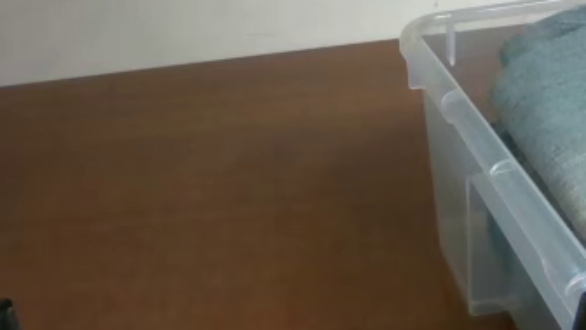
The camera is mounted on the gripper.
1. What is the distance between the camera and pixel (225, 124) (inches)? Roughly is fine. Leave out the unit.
20
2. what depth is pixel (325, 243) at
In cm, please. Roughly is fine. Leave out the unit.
36
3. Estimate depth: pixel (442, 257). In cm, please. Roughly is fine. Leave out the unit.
34
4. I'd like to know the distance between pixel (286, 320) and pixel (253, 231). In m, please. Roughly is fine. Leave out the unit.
0.08
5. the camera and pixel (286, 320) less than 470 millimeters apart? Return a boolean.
True
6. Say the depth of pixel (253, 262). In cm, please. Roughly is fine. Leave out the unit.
36
